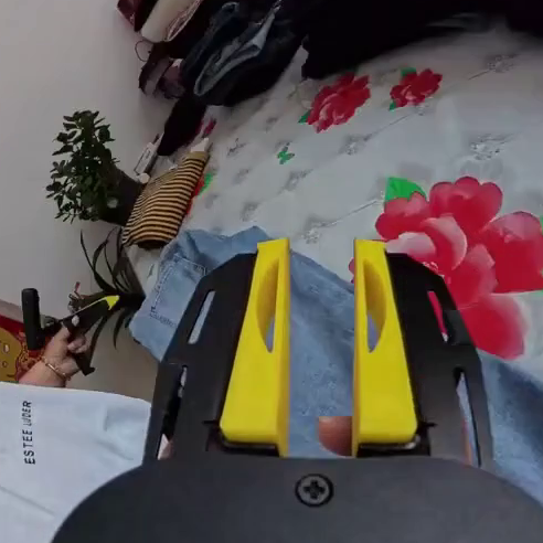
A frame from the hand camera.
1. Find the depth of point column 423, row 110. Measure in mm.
312 mm
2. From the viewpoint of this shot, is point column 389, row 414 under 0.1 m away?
yes
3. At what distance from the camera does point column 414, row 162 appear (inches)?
11.9 in
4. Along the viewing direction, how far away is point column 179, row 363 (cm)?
7.8 cm
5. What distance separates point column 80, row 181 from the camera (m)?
0.908 m
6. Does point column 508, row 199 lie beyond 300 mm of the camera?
no
